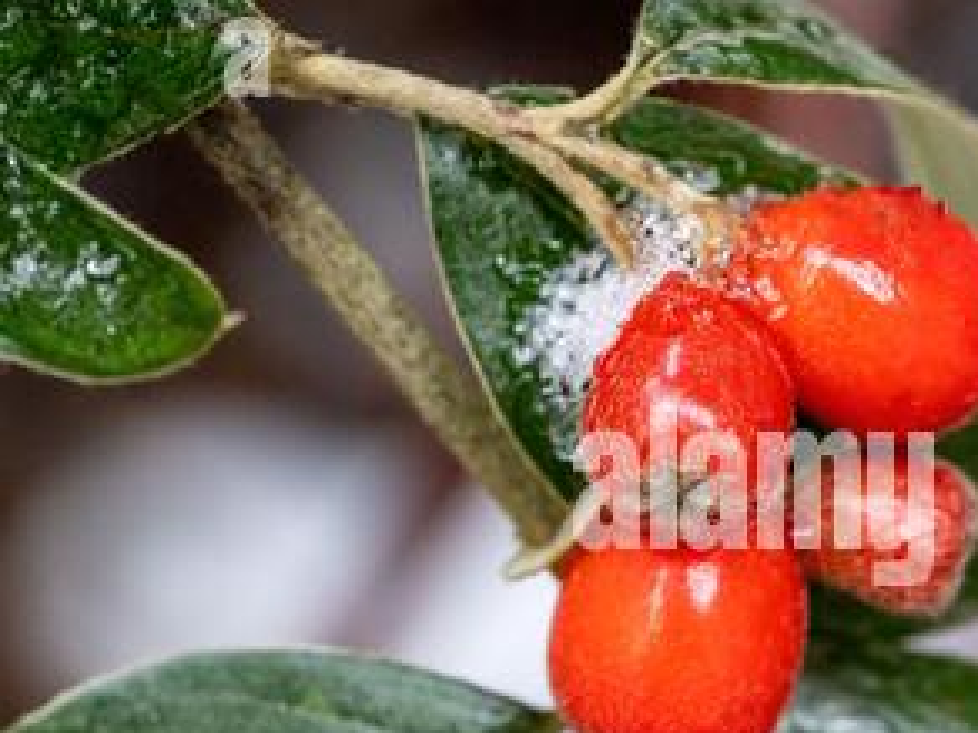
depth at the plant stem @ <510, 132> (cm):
10.2
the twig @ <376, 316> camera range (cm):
10.8
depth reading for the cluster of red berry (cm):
9.5
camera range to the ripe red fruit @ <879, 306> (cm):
9.7
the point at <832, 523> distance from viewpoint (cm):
10.2
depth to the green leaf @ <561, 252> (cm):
10.6
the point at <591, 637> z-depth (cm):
10.0
